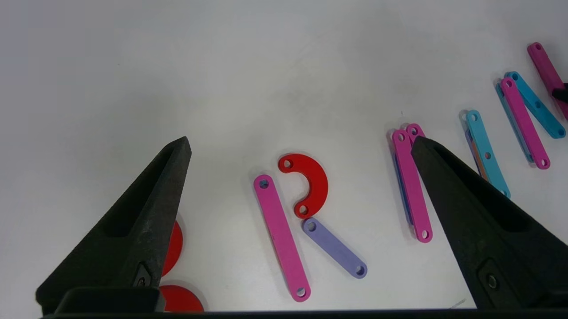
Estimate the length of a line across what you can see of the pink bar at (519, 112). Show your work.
Physical size ≈ 12.8 cm
Endpoints: (504, 78), (545, 168)
Apparent size = sqrt((545 - 504)^2 + (168 - 78)^2) = 99 px
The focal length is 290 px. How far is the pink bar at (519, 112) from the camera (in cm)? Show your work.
Distance = focal length * physical size / apparent size = 290 * 12.8 / 99 = 37.5 cm
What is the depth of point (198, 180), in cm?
28.4
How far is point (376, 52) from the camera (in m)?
0.35
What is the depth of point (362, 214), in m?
0.32
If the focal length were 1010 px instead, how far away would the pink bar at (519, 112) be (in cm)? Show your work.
Distance = focal length * physical size / apparent size = 1010 * 12.8 / 99 = 130.6 cm
